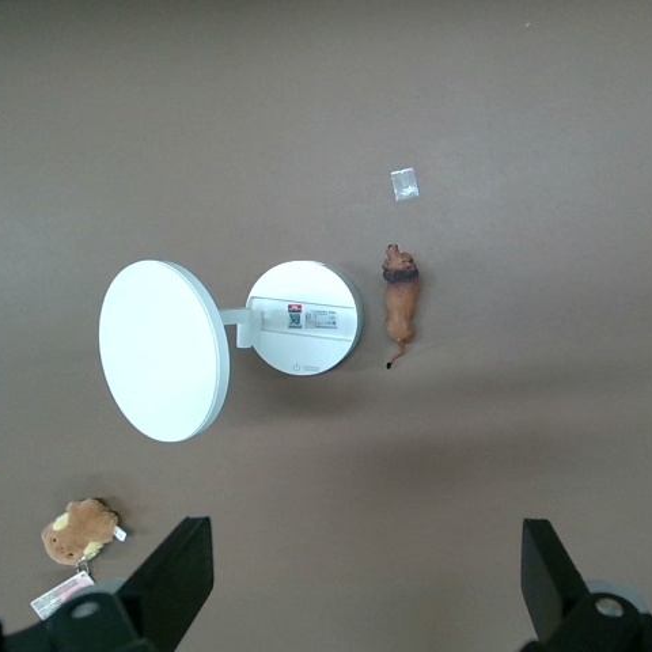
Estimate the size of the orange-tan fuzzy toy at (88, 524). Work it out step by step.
Actual size ≈ 8.3 cm
Endpoints: (53, 559), (107, 506)
Size in the image = sqrt((107 - 53)^2 + (559 - 506)^2) = 76 px
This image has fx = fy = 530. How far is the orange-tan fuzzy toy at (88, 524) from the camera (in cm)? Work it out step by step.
Depth = focal length * actual size / size in the image = 530 * 8.3 / 76 = 57.9 cm
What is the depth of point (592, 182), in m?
0.524
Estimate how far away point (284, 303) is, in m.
0.541
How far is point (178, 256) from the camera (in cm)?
57.4
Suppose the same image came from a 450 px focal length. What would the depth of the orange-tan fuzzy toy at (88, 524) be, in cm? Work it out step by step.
Depth = focal length * actual size / size in the image = 450 * 8.3 / 76 = 49.1 cm
